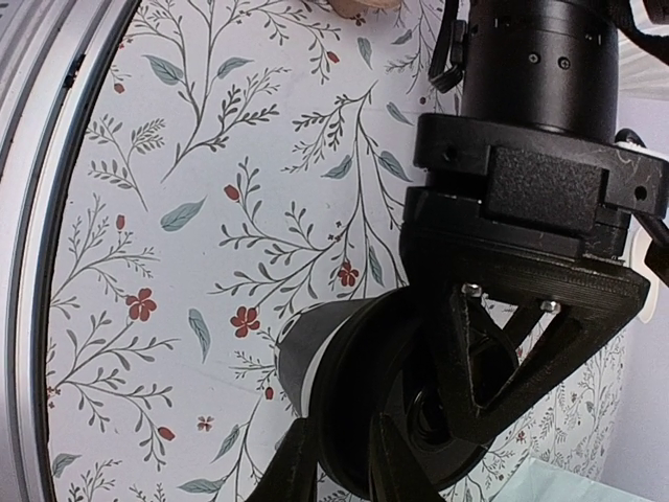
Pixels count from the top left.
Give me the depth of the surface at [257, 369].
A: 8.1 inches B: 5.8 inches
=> A
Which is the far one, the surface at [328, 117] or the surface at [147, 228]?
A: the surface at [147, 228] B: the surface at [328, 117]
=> B
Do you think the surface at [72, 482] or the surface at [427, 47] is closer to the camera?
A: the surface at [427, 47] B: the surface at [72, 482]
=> B
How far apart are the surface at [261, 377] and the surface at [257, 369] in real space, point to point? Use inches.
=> 0.2 inches
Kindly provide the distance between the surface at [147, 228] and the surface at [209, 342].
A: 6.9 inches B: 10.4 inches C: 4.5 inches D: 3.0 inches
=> D
